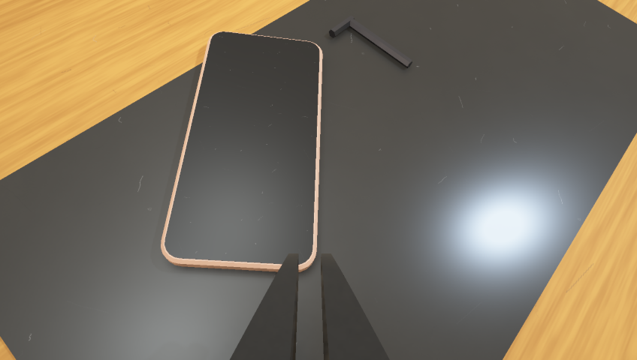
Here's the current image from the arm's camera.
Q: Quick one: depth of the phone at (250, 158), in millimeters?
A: About 186mm
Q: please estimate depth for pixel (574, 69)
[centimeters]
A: About 26.1cm
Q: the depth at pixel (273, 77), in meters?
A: About 0.212m
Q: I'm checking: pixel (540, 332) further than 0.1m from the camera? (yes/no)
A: Yes
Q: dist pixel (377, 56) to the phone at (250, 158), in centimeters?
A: About 11.7cm
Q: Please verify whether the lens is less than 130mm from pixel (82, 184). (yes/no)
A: No
